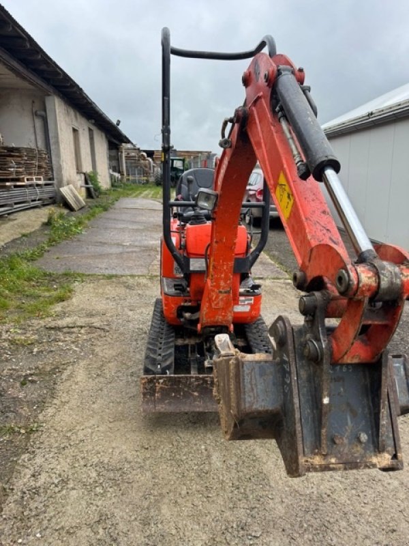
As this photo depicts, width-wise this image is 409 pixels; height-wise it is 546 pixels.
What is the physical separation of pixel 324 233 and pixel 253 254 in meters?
1.80

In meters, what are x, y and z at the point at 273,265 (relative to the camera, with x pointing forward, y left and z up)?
(8.03, -1.40, 0.16)

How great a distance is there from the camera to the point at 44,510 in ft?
7.07

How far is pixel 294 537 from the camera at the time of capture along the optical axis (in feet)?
6.68

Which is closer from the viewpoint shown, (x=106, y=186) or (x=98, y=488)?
(x=98, y=488)

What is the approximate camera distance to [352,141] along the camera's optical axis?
36.7 feet

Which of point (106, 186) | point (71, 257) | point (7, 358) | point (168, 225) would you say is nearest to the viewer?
point (168, 225)

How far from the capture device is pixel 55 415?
116 inches

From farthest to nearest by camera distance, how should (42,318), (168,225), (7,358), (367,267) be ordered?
(42,318) → (7,358) → (168,225) → (367,267)

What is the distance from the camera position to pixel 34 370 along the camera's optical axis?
141 inches

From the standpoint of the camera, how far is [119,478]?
2379mm

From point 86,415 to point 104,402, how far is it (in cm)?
20

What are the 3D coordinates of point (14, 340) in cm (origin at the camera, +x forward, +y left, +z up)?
(409, 195, -69)

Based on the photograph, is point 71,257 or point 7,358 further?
point 71,257

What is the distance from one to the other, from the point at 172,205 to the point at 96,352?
184cm

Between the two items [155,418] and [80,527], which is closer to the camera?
[80,527]

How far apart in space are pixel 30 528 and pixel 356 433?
1776 mm

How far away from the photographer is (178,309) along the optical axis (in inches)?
128

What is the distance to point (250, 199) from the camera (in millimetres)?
10359

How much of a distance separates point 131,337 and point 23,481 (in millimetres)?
2066

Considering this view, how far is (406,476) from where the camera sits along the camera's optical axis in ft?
8.16

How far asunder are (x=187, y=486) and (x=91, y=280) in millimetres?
4529

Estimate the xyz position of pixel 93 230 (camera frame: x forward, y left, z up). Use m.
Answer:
(11.05, 3.09, 1.18)
